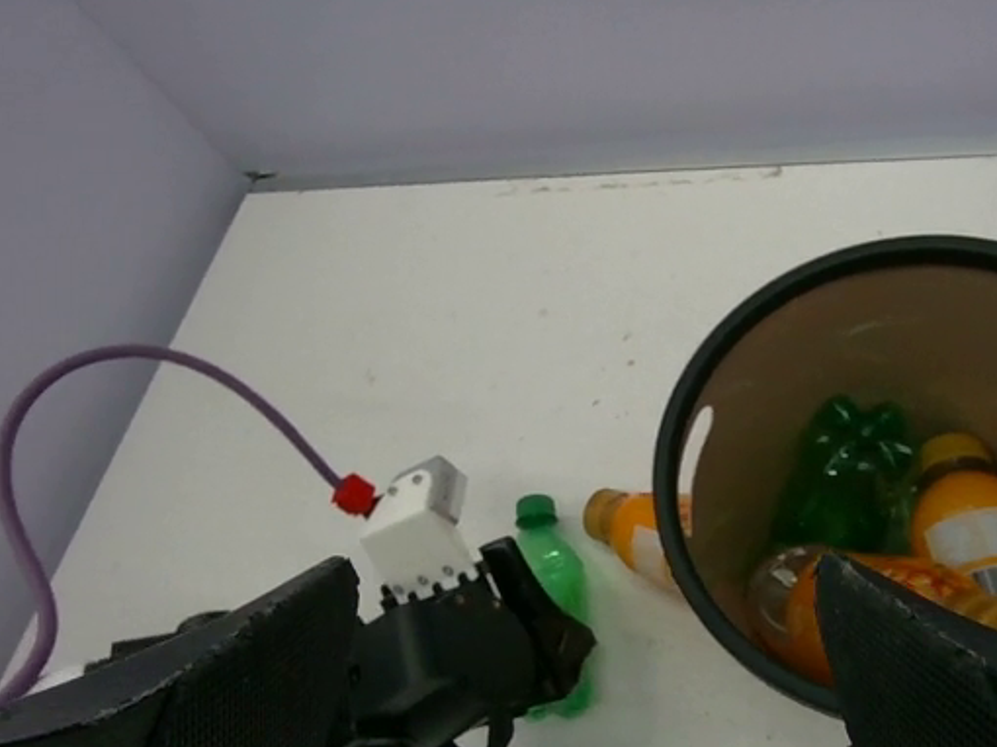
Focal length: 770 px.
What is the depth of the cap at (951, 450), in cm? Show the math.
True span ~ 3.2 cm
Edge pixels: (920, 455), (983, 445)
Span in pixels = sqrt((983 - 920)**2 + (455 - 445)**2) = 64 px
Distance = focal length * true span / span in pixels = 770 * 3.2 / 64 = 38.5 cm
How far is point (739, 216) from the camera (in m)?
0.670
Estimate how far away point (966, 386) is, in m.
0.371
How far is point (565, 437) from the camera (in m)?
0.637
